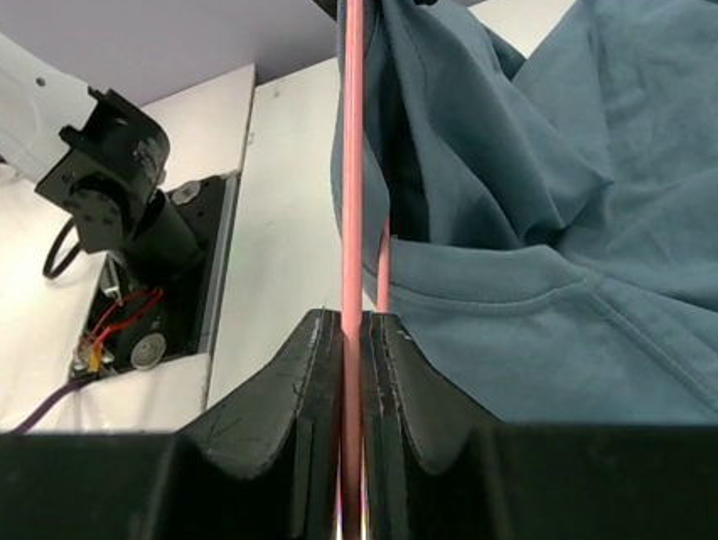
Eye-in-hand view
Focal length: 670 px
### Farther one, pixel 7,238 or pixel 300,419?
pixel 7,238

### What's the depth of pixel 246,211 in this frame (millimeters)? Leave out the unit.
568

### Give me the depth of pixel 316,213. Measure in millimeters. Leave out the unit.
531

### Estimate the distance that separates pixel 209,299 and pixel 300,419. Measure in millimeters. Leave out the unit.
433

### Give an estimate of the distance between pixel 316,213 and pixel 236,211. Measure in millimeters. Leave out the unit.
86

